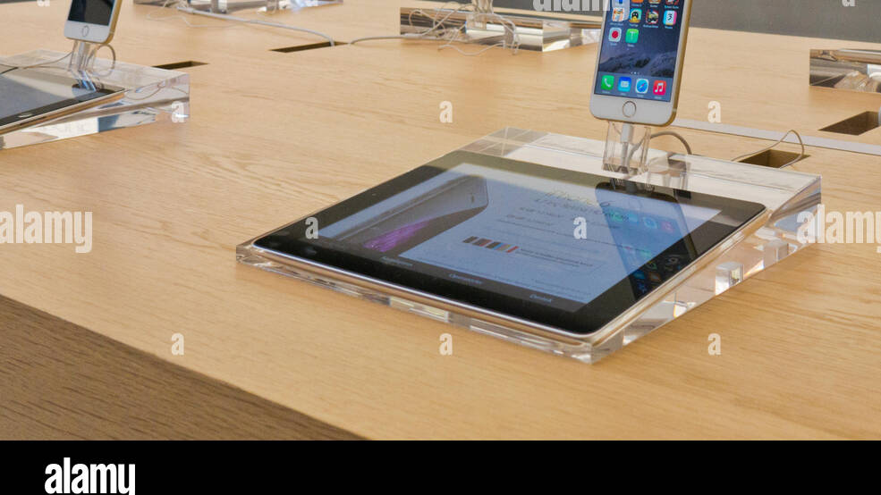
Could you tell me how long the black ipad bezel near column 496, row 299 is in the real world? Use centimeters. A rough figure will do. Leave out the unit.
30

